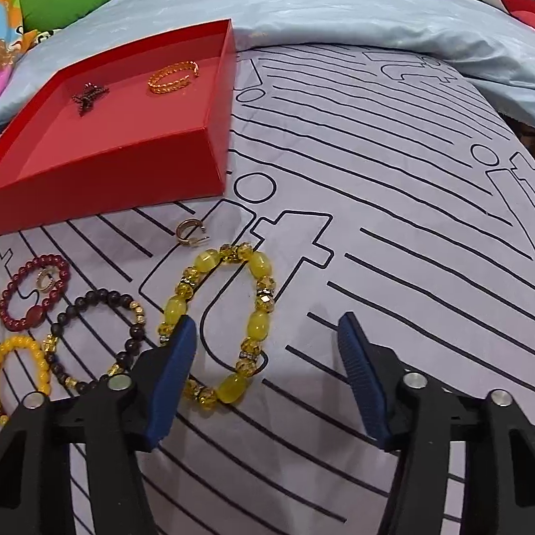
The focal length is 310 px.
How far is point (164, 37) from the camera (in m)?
0.283
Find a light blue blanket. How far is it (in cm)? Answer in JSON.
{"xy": [366, 9], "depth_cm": 32.2}
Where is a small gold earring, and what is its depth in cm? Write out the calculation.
Pixel: (189, 231)
Opposite edges: (176, 238), (205, 227)
Size in the image = √((205 − 176)² + (238 − 227)²) = 31 px
Real size ≈ 1.8 cm
Depth = focal length × real size ÷ size in the image = 310 × 1.8 ÷ 31 = 18.0 cm
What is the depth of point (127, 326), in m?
0.147
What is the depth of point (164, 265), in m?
0.164
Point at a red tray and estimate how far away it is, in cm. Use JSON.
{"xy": [106, 169], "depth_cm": 15.7}
